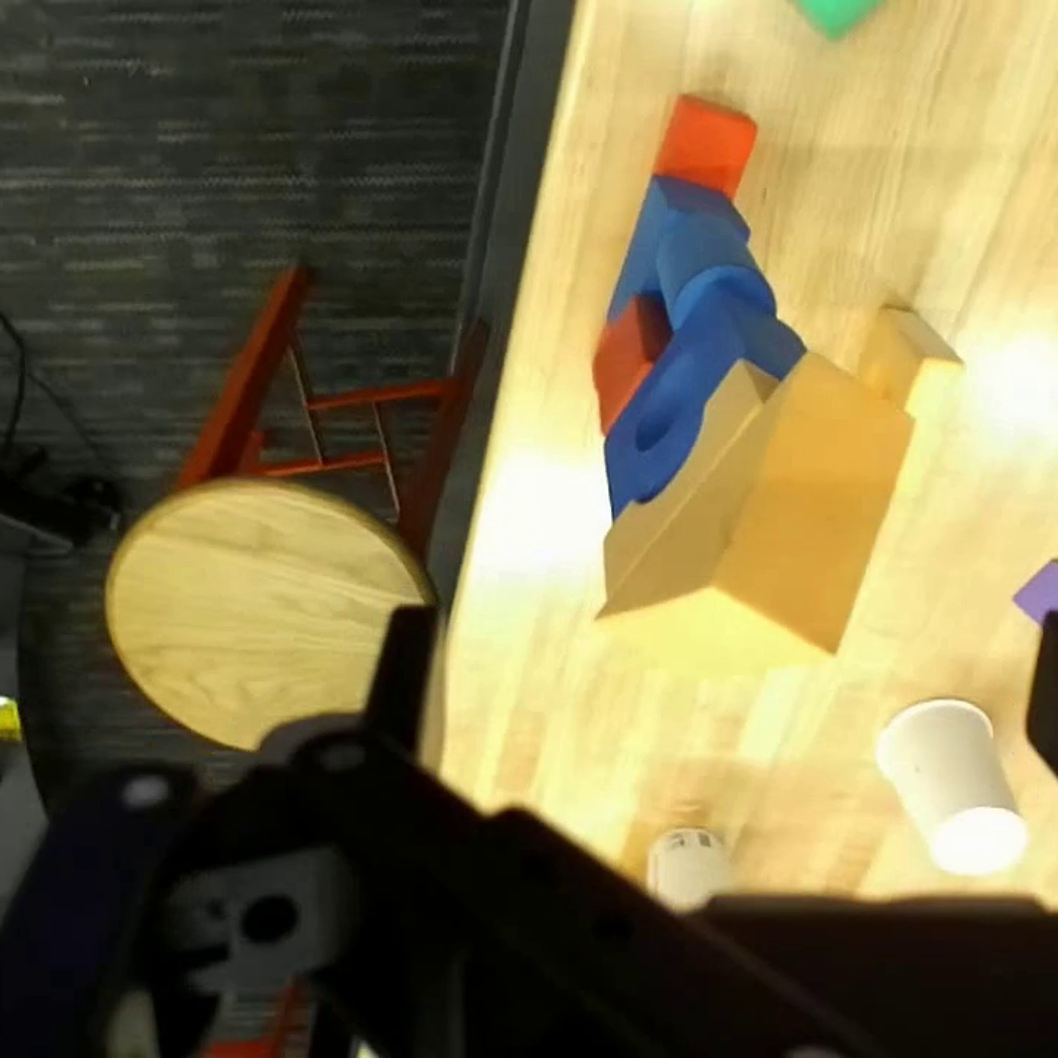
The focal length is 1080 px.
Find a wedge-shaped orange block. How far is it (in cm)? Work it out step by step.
Position in the image: (710, 134)
Edge pixels: (665, 132), (747, 159)
Size in pixels = sqrt((747 - 665)^2 + (159 - 132)^2) = 86 px
Physical size ≈ 4.1 cm
Distance = focal length * physical size / size in pixels = 1080 * 4.1 / 86 = 51.5 cm
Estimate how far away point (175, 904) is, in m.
0.097
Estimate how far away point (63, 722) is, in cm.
200.7
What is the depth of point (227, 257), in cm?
153.2
